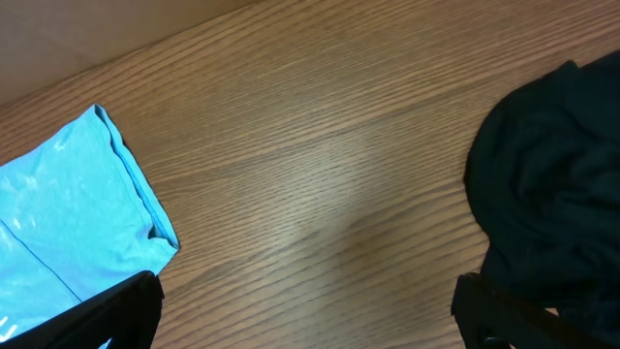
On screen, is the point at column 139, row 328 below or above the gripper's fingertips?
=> below
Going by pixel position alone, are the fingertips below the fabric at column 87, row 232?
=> yes
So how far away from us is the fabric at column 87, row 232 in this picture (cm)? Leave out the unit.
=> 33.3
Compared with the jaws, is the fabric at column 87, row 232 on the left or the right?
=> left
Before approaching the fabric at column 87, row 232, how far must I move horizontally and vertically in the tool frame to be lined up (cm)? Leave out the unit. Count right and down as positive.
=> -23.6, 12.4
